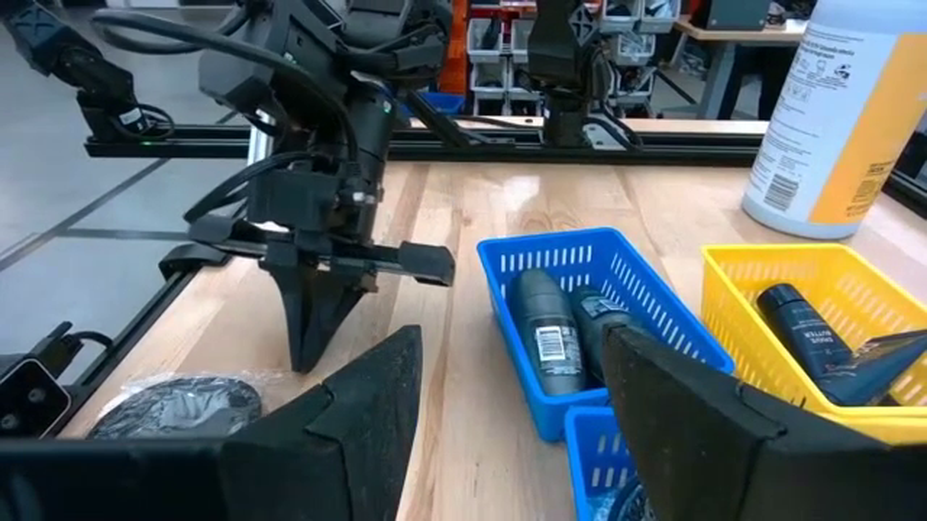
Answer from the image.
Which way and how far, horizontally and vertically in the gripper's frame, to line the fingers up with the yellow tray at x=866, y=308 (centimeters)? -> 26.4 centimeters right; 8.7 centimeters down
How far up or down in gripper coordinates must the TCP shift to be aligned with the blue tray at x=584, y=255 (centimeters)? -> 6.8 centimeters down
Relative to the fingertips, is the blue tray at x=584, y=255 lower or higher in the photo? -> higher
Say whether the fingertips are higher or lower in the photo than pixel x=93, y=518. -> higher
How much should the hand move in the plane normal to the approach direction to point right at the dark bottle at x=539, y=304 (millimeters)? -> 37 millimeters right; 82 millimeters down
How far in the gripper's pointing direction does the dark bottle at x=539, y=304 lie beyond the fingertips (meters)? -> approximately 0.190 meters
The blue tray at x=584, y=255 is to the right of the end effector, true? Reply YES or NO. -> YES
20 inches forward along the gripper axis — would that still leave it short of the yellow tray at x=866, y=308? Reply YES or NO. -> NO
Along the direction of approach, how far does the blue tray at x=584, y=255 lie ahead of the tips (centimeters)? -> approximately 25.0 centimeters
